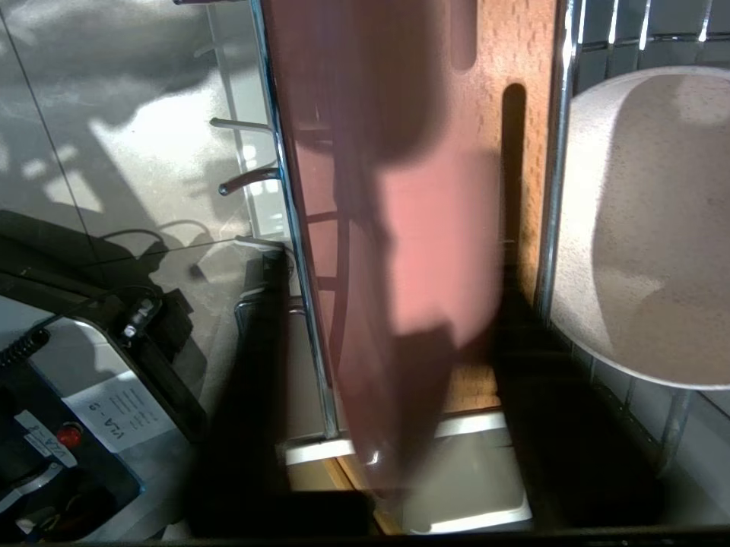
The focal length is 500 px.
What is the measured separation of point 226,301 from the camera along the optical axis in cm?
71.7

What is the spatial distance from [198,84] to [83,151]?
0.634 ft

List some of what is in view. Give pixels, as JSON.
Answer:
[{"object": "pale-pink plate", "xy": [413, 250]}, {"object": "brown wooden insert", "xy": [520, 45]}]

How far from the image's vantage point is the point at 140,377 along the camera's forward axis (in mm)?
573

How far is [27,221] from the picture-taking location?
71.0cm

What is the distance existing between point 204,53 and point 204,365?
450 mm

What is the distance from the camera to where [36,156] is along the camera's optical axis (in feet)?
2.224

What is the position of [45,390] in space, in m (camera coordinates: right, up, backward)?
(-0.381, -0.139, -0.561)

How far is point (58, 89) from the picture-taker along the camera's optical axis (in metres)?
0.650

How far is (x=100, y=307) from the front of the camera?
564 mm

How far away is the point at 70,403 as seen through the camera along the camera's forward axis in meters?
0.572

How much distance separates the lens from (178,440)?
61.9cm

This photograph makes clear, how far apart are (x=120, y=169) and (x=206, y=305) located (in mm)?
236

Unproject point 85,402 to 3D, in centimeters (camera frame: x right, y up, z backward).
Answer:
(-34.0, -15.6, -57.5)

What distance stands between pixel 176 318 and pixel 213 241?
13.6cm
